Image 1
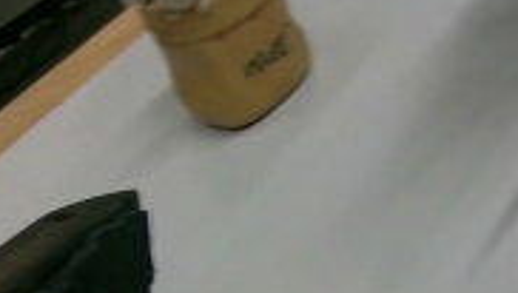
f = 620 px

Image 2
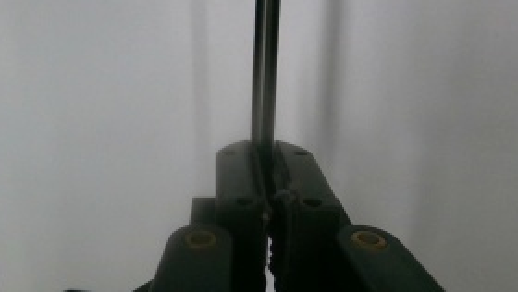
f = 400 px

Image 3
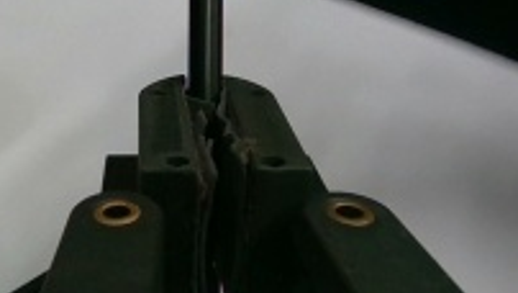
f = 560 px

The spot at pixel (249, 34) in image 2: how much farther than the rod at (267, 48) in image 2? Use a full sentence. The front-to-back separation from the rod at (267, 48) in image 2 back to the spot at pixel (249, 34) in image 2 is 6.7 cm.
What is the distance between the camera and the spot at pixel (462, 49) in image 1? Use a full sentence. The spot at pixel (462, 49) in image 1 has a depth from the camera of 35.0 cm.
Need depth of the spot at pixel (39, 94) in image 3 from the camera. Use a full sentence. The spot at pixel (39, 94) in image 3 appears at a camera distance of 30.5 cm.
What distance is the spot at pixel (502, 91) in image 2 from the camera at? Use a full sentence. The estimated depth of the spot at pixel (502, 91) in image 2 from the camera is 15.7 cm.
